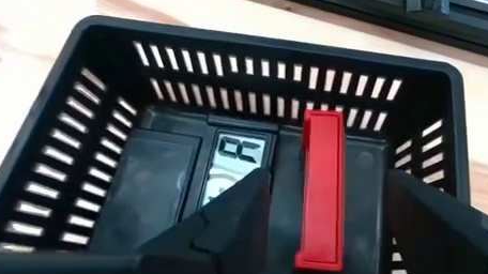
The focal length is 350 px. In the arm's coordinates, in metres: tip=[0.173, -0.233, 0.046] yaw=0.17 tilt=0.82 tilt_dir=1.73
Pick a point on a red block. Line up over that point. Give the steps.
Red block: at (321, 186)
Going straight down, the gripper lands at: (321, 204)
Gap right in the image: about 0.000 m
Gap up in the image: about 0.007 m
Image right, in the arm's axes = (cos(yaw), sin(yaw)) = (cos(0.17), sin(0.17)) = (0.986, 0.169)
Image up, in the arm's axes = (-sin(yaw), cos(yaw)) = (-0.169, 0.986)
Move = gap right * image right + gap up * image up = 0.000 * (0.986, 0.169) + 0.007 * (-0.169, 0.986) = (-0.001, 0.007) m
New position = tip + move = (0.173, -0.233) + (-0.001, 0.007) = (0.172, -0.226) m
Length of the move = sqrt((-0.001)^2 + 0.007^2) = 0.007 m
Lined up already (within 0.02 m)? 0.007 < 0.02, so yes
